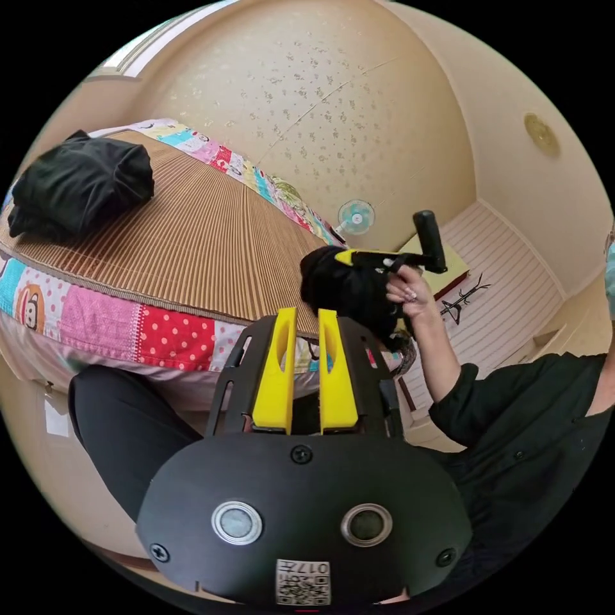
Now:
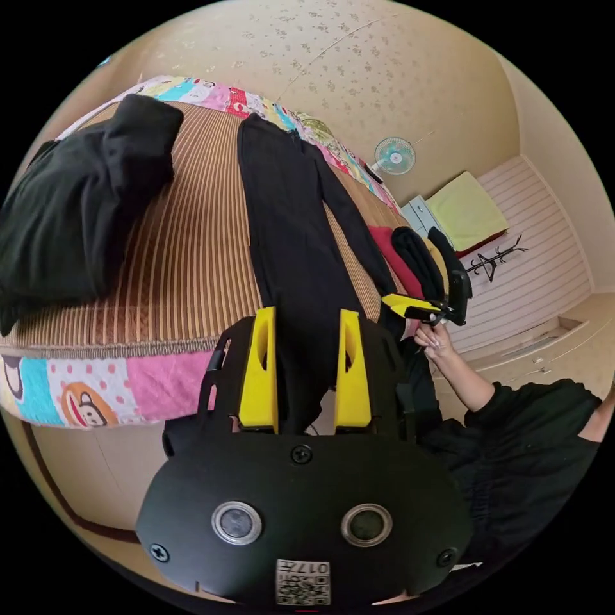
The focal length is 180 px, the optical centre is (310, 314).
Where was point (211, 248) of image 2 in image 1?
[157, 243]
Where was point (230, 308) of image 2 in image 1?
[153, 279]
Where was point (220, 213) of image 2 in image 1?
[174, 225]
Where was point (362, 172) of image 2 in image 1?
[325, 231]
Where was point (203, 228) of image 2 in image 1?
[157, 231]
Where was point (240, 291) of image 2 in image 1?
[166, 272]
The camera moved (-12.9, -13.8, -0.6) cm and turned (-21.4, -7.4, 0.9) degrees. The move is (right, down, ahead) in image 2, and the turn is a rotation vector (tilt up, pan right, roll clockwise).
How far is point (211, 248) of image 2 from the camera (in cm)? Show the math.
In image 1: (157, 243)
Lens distortion: too large to triangulate
Depth by eye ~ 24.8 cm
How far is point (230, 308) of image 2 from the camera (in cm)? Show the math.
In image 1: (153, 279)
Lens distortion: too large to triangulate
Depth by eye ~ 23.9 cm
